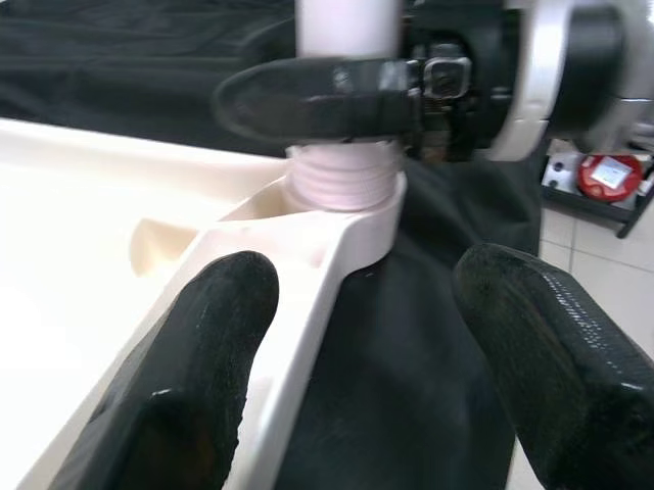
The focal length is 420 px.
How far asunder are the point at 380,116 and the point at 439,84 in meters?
0.021

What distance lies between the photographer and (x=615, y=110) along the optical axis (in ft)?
0.440

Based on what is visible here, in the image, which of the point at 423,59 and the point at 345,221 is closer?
the point at 423,59

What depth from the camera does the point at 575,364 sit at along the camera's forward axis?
61mm

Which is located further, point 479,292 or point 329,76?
point 329,76

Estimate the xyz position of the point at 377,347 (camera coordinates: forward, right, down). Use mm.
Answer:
(192, 21, 47)

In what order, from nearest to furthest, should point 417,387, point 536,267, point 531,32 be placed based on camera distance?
1. point 536,267
2. point 531,32
3. point 417,387

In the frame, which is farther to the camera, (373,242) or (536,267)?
(373,242)

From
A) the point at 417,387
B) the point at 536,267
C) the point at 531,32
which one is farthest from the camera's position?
the point at 417,387

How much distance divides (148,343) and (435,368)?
14.7 centimetres

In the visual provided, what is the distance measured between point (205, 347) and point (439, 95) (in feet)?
0.363

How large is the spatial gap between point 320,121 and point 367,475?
128 millimetres

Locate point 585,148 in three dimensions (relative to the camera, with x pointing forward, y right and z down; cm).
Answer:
(15.4, 9.5, -3.7)

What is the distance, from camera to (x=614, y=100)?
132 millimetres

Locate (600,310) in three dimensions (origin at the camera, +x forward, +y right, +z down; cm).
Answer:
(6.8, 4.4, 1.1)

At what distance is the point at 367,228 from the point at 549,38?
101mm

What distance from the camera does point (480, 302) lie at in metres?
0.089

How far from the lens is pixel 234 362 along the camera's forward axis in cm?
6.9

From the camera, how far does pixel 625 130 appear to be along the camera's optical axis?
5.49 inches

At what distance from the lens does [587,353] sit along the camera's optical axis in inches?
2.37

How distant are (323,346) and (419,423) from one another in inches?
2.10

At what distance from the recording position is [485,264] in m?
0.088

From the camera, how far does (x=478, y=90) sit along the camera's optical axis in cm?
13.3
